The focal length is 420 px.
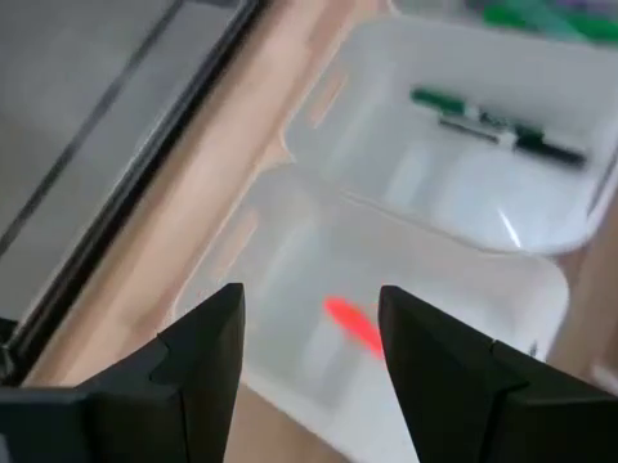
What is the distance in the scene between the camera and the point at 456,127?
13.79 inches

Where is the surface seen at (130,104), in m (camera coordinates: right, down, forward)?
(-0.722, -0.513, 1.640)

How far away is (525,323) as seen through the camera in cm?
25.2

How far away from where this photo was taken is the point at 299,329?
31.2 cm

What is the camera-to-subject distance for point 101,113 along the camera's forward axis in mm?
1668

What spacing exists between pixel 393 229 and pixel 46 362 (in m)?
0.321

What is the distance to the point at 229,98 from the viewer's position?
16.92 inches

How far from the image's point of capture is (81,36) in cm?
194.0

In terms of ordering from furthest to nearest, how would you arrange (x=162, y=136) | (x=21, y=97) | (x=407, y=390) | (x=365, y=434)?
(x=21, y=97) > (x=162, y=136) > (x=365, y=434) > (x=407, y=390)

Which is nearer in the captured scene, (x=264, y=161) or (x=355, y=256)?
(x=355, y=256)

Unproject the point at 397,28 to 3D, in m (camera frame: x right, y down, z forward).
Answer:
(0.066, -0.153, 0.318)

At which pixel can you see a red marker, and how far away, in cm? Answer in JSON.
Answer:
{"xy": [353, 322], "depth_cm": 30.5}

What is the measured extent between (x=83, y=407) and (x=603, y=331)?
0.317m

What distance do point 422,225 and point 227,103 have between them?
258mm

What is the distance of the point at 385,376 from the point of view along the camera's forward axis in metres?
0.285

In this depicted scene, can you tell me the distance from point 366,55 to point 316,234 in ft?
0.491

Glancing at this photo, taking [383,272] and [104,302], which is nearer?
[383,272]

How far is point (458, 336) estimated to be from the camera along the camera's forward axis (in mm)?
79
